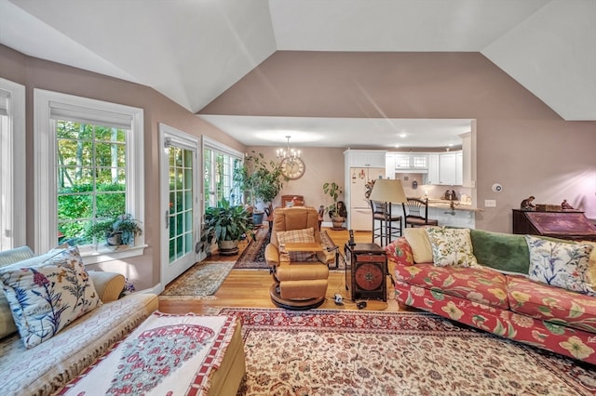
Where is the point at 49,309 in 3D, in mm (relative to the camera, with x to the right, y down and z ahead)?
(-1439, 645, 1292)

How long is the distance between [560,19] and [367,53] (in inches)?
84.0

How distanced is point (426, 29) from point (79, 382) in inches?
182

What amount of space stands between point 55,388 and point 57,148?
202cm

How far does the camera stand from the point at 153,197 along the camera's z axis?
8.61ft

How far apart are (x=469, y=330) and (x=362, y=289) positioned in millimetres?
999

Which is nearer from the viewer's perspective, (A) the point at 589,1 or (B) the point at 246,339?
(B) the point at 246,339

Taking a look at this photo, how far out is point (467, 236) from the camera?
99.6 inches

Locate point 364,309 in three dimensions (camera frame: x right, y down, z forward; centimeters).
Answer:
(72, 120, 241)

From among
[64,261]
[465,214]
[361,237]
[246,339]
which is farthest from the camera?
[361,237]

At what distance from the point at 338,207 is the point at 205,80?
14.8 ft

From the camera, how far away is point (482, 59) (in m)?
3.45

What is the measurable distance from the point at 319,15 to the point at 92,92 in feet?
8.86

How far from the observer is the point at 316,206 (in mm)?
6656

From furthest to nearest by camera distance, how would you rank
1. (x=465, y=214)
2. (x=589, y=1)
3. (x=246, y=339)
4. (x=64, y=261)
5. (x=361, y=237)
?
(x=361, y=237), (x=465, y=214), (x=589, y=1), (x=246, y=339), (x=64, y=261)

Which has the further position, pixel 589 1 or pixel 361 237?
pixel 361 237

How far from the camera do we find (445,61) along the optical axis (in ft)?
11.4

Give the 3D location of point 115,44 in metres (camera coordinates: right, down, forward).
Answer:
(-1.56, -1.32, 1.91)

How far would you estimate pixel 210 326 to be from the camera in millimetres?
1401

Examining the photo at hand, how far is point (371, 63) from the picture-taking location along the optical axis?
3.48m

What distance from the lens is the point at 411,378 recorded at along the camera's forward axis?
1.58m

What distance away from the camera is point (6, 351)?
1.18 metres
